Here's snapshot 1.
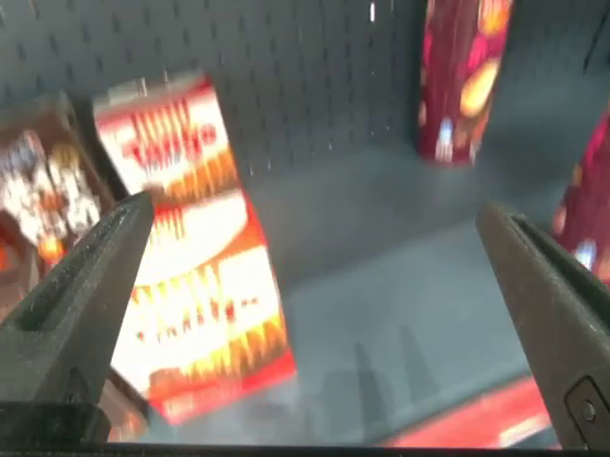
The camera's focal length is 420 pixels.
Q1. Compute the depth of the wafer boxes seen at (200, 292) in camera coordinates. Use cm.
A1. Approx. 20.6 cm.

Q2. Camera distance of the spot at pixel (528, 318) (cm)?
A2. Approx. 10.3 cm.

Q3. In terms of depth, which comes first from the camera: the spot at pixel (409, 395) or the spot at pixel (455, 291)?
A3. The spot at pixel (409, 395).

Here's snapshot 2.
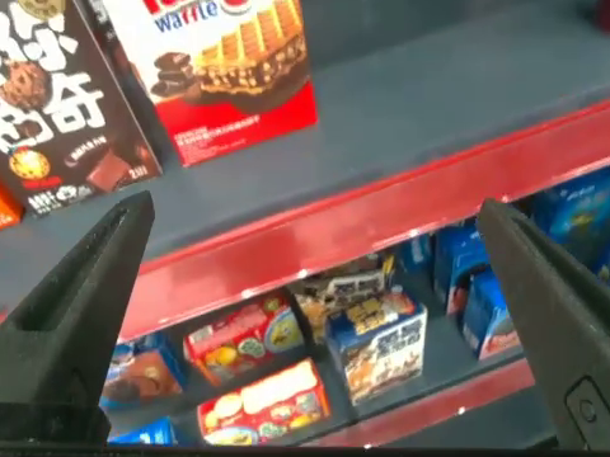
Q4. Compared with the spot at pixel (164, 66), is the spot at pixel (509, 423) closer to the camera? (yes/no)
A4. No.

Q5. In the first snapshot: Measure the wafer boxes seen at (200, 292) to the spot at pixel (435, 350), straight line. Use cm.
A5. Approx. 18.9 cm.

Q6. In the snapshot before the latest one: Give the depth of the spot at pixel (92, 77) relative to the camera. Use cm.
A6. Approx. 33.6 cm.

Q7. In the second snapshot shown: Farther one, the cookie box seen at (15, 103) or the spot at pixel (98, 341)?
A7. The cookie box seen at (15, 103).

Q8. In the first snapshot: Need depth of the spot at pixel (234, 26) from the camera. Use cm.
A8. Approx. 35.7 cm.

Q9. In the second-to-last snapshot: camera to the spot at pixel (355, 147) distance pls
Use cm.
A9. Approx. 48.8 cm.

